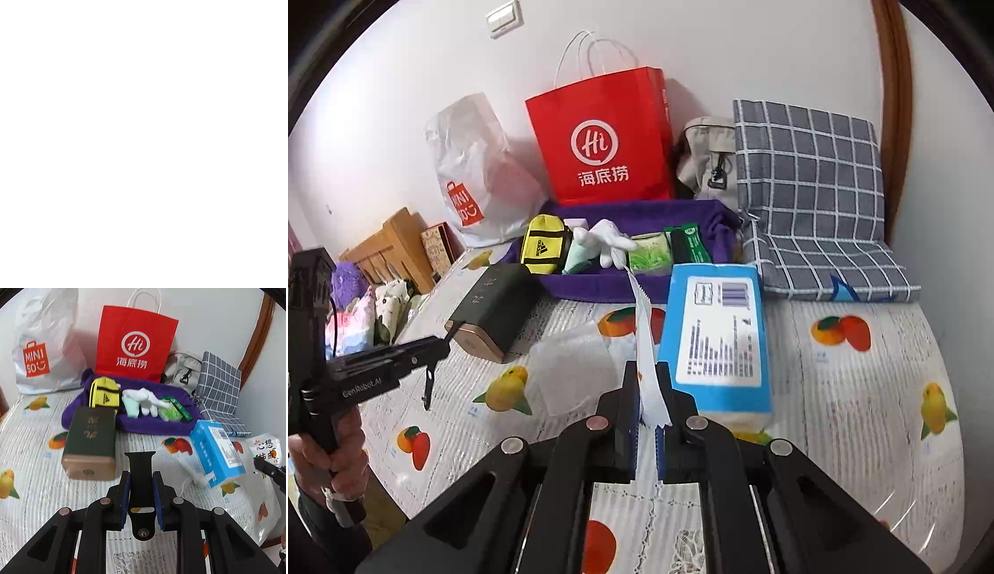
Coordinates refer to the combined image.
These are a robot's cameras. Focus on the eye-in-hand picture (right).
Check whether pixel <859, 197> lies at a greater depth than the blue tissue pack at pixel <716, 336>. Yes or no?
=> Yes
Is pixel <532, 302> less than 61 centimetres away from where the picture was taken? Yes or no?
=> Yes
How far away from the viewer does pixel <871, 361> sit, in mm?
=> 216 millimetres, roughly.
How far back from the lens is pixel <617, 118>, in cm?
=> About 36.6 centimetres from the camera.
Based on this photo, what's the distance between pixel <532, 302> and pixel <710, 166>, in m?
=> 0.356 metres or so.
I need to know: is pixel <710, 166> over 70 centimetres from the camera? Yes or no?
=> No
